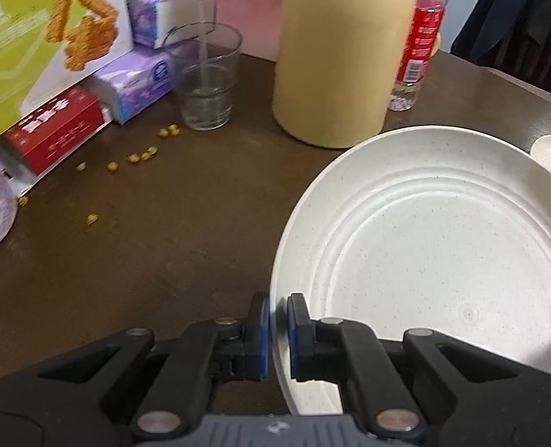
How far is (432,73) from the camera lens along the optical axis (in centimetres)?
59.5

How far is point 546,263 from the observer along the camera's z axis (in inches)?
7.67

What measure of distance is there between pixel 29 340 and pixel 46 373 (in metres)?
0.307

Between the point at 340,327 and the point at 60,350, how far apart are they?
303 millimetres

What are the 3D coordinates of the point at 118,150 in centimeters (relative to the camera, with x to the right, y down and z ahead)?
(-18.5, -8.4, 45.2)

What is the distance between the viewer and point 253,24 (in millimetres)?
554

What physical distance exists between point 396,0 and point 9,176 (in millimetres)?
464

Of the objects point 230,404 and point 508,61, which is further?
point 508,61

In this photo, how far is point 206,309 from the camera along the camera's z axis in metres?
0.347

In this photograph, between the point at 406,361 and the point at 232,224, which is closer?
the point at 406,361

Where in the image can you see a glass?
[208, 79]

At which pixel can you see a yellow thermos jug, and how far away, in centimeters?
(340, 19), 34.1 centimeters

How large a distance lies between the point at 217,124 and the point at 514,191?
1.168 feet

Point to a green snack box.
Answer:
[36, 24]

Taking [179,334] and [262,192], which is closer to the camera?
[179,334]

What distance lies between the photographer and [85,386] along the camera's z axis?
0.068 m

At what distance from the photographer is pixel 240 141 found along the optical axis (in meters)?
0.469

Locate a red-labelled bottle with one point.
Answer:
[425, 24]

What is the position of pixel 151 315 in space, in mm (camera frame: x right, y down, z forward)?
(-109, 81, 340)

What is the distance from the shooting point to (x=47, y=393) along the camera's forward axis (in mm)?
63

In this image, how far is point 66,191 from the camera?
0.412 meters
